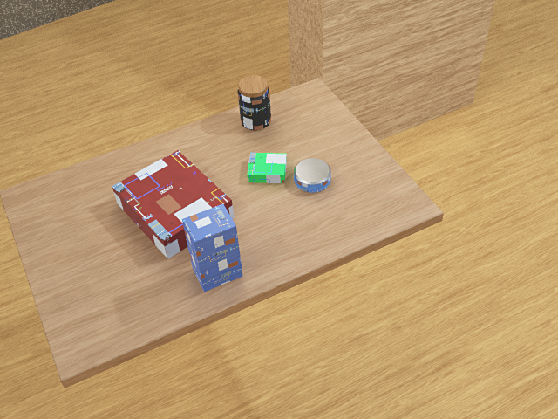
**Along the viewing direction, how far away is the point at 327,170 in m?**
1.57 meters

**The box at 267,168 to the can at 312,175, how far in m?**
0.11 meters

**Estimate how far from the lens the can at 312,175 is. Use m.**
1.57 meters

